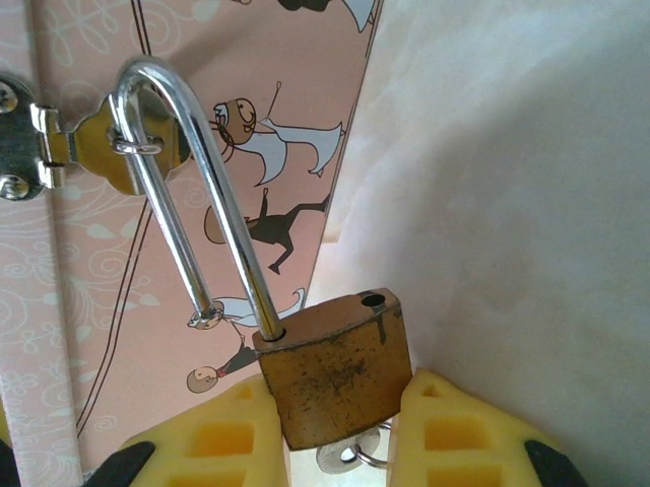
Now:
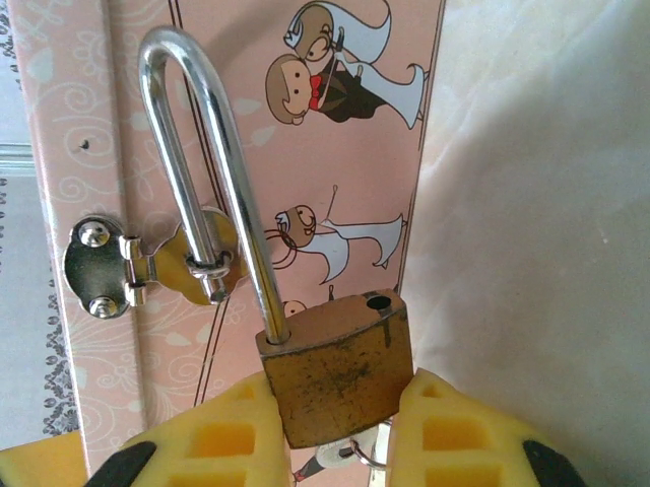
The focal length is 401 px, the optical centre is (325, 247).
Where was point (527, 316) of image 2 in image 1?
[447, 194]
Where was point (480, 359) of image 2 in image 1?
[403, 240]
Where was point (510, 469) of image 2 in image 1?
on the gripper
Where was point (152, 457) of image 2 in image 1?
on the gripper
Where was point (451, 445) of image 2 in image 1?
on the gripper
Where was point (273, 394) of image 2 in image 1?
on the gripper
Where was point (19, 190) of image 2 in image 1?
out of view
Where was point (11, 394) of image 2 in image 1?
out of view
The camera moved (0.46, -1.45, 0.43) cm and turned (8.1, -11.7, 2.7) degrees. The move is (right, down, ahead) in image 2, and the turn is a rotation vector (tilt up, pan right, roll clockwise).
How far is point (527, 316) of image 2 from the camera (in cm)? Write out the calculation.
In image 1: (447, 194)
Lens distortion: small
Without the rotation = (447, 194) rotated by (-8.1, 11.7, -2.7) degrees = (540, 241)
Shift in y = 241 - 316 = -75 px
Pixels from centre = 241 - 247 = -6 px
Depth = (focal length * move down - pixels from centre * move ahead) / shift = (401 * (-1.45) - (-6) * 0.43) / (-75) = (-581.45 - (-2.58)) / (-75) = -578.87 / (-75) = 7.7 cm
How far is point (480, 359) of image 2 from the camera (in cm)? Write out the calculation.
In image 1: (403, 240)
Lens distortion: small
Without the rotation = (403, 240) rotated by (-8.1, 11.7, -2.7) degrees = (495, 293)
Shift in y = 293 - 359 = -66 px
Pixels from centre = 293 - 247 = 46 px
Depth = (focal length * move down - pixels from centre * move ahead) / shift = (401 * (-1.45) - 46 * 0.43) / (-66) = (-581.45 - 19.78) / (-66) = -601.23 / (-66) = 9.1 cm
